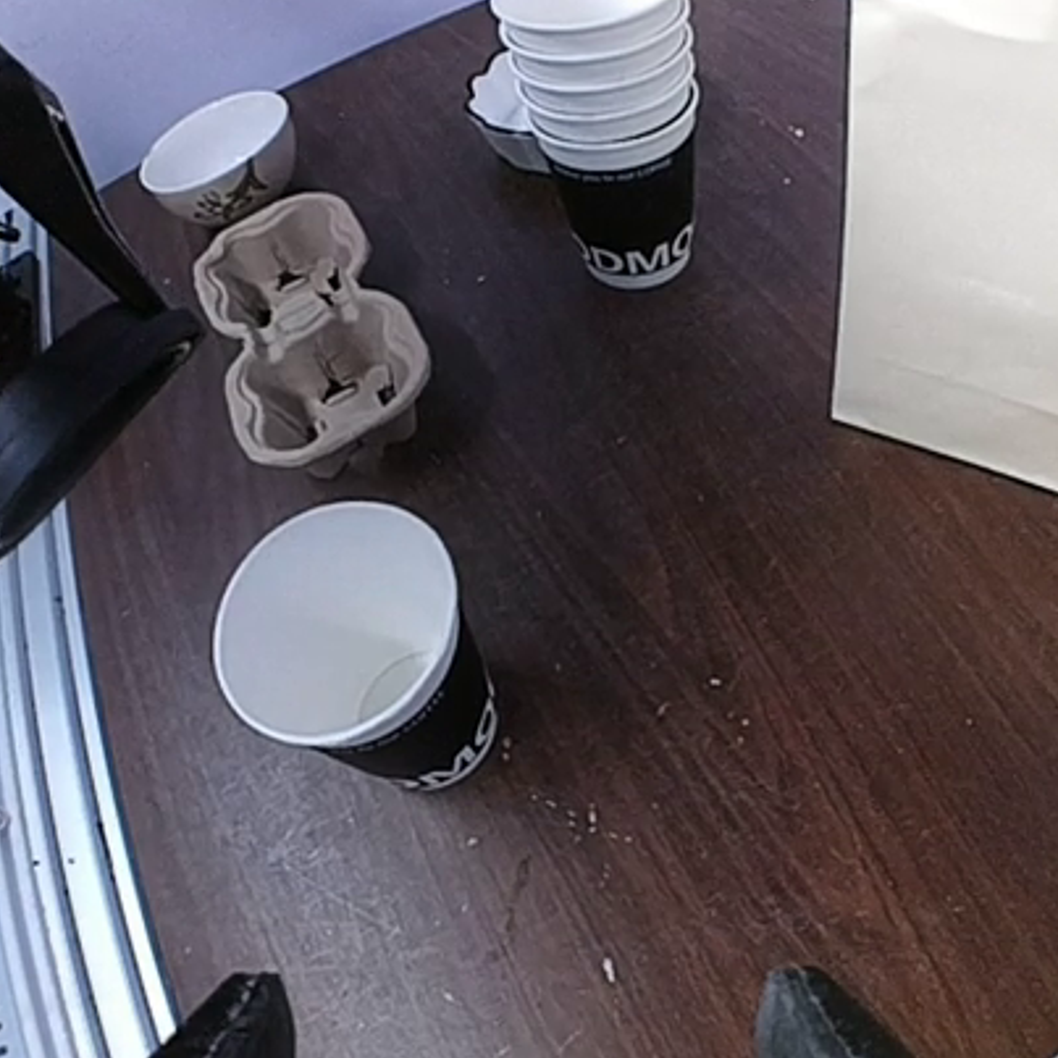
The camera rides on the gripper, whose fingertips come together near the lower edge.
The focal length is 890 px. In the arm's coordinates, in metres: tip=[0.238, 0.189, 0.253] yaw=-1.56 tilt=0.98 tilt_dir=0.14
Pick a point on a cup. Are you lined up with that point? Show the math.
Cup: at (347, 657)
Where the gripper would land, going straight down: (653, 1034)
Gap right in the picture ~ -0.088 m
Gap up in the picture ~ 0.124 m
Picture right, in the arm's axes = (cos(yaw), sin(yaw)) = (cos(-1.56), sin(-1.56)) = (0.011, -1.000)
Picture up, in the arm's axes = (-sin(yaw), cos(yaw)) = (1.000, 0.011)
Move = gap right * picture right + gap up * picture up = -0.088 * (0.011, -1.000) + 0.124 * (1.000, 0.011) = (0.123, 0.089) m
Target = tip + move = (0.238, 0.189) + (0.123, 0.089) = (0.361, 0.278) m
Length of the move = sqrt(0.123**2 + 0.089**2) = 0.152 m
Lined up (within 0.02 m)? 0.152 >= 0.02, so no
